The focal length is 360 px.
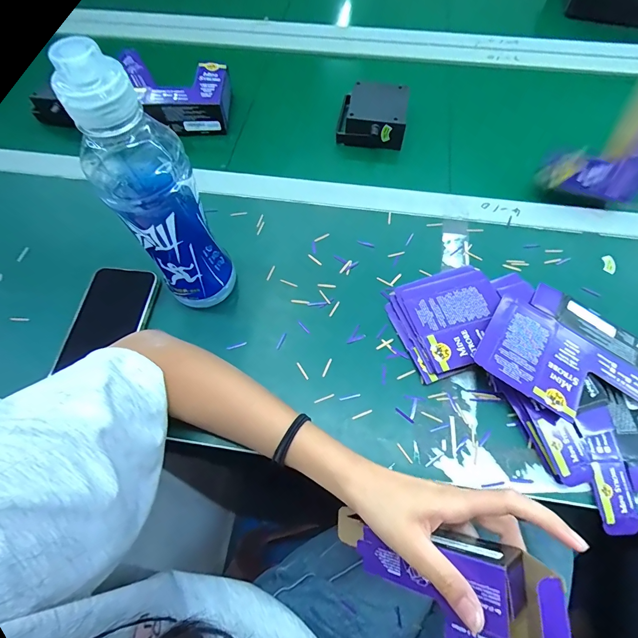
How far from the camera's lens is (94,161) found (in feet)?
0.83

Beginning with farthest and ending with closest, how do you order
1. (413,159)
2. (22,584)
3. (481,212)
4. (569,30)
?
(569,30)
(413,159)
(481,212)
(22,584)

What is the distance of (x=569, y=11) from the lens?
0.64m

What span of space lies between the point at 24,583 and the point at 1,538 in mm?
25

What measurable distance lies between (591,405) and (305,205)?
1.213 ft

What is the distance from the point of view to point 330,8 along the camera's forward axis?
3.839 feet

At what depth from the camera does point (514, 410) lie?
0.33 metres

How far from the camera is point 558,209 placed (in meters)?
0.45

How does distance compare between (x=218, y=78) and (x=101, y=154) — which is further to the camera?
(x=218, y=78)

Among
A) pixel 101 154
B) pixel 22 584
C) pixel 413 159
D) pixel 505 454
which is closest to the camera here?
pixel 22 584

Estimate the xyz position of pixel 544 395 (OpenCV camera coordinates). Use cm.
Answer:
(19.6, 6.6, 31.1)

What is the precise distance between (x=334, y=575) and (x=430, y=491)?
0.25 m

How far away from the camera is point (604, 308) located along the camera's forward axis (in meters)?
0.37

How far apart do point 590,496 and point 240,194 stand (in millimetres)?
477

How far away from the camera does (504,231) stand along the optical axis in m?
0.43

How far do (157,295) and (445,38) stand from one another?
2.086ft

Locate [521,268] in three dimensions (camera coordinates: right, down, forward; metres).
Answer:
(0.228, -0.058, 0.404)

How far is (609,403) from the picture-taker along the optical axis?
32.7 centimetres

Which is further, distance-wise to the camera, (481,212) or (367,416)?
(481,212)

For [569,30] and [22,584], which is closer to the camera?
[22,584]

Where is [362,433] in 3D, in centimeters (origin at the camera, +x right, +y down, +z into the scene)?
(4.1, 10.7, 33.2)

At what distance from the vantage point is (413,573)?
251 millimetres

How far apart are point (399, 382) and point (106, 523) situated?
256 mm
